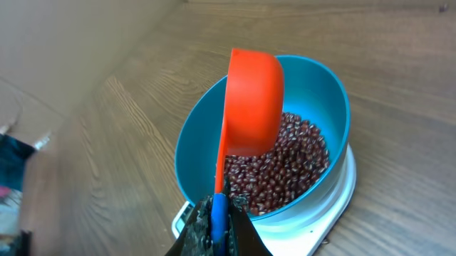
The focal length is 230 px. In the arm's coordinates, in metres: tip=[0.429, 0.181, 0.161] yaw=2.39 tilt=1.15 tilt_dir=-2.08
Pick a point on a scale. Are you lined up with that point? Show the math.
Scale: at (296, 242)
Where the gripper would land if lowered vertically: below the image
Offset right in the image ≈ -0.007 m
Offset up in the image ≈ 0.016 m
Image right, in the arm's axes = (cos(yaw), sin(yaw)) = (cos(2.39), sin(2.39)) = (-0.731, 0.683)
Image up, in the arm's axes = (-sin(yaw), cos(yaw)) = (-0.683, -0.731)
Move = offset right × image right + offset up × image up = -0.007 × (-0.731, 0.683) + 0.016 × (-0.683, -0.731) = (-0.006, -0.016) m
Goal = tip + move = (0.429, 0.181) + (-0.006, -0.016) = (0.423, 0.165) m
Length of the move = √((-0.006)² + (-0.016)²) = 0.017 m
Lined up (within 0.02 m)? 0.017 < 0.02, so yes
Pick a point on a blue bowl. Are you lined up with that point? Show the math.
Blue bowl: at (315, 99)
Where the gripper would land if lowered vertically: below the image
Offset right in the image ≈ 0.046 m
Offset up in the image ≈ 0.136 m
Image right, in the arm's axes = (cos(yaw), sin(yaw)) = (cos(2.39), sin(2.39)) = (-0.731, 0.683)
Image up, in the arm's axes = (-sin(yaw), cos(yaw)) = (-0.683, -0.731)
Move = offset right × image right + offset up × image up = 0.046 × (-0.731, 0.683) + 0.136 × (-0.683, -0.731) = (-0.127, -0.068) m
Goal = tip + move = (0.429, 0.181) + (-0.127, -0.068) = (0.302, 0.113) m
Length of the move = √((-0.127)² + (-0.068)²) = 0.144 m
Lined up (within 0.02 m)? 0.144 ≥ 0.02, so no
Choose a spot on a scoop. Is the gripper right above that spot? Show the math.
Scoop: at (254, 92)
Where the gripper would land if lowered vertically: below the image
Offset right in the image ≈ 0.020 m
Offset up in the image ≈ 0.050 m
Image right, in the arm's axes = (cos(yaw), sin(yaw)) = (cos(2.39), sin(2.39)) = (-0.731, 0.683)
Image up, in the arm's axes = (-sin(yaw), cos(yaw)) = (-0.683, -0.731)
Move = offset right × image right + offset up × image up = 0.020 × (-0.731, 0.683) + 0.050 × (-0.683, -0.731) = (-0.049, -0.023) m
Goal = tip + move = (0.429, 0.181) + (-0.049, -0.023) = (0.380, 0.158) m
Length of the move = √((-0.049)² + (-0.023)²) = 0.054 m
Lined up (within 0.02 m)? 0.054 ≥ 0.02, so no
